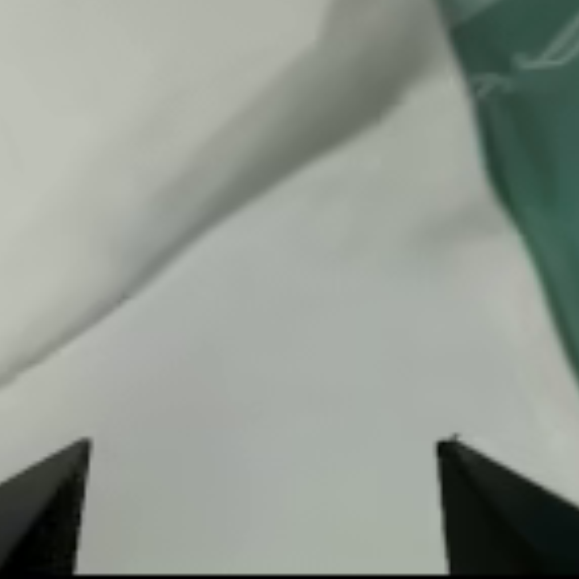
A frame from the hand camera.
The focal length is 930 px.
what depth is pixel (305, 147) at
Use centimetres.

29 cm

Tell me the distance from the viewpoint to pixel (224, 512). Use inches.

14 in

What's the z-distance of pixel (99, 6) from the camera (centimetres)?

34 cm

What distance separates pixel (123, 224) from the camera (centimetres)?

36 cm

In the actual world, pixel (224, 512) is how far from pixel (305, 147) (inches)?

6 in

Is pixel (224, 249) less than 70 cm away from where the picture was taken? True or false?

true

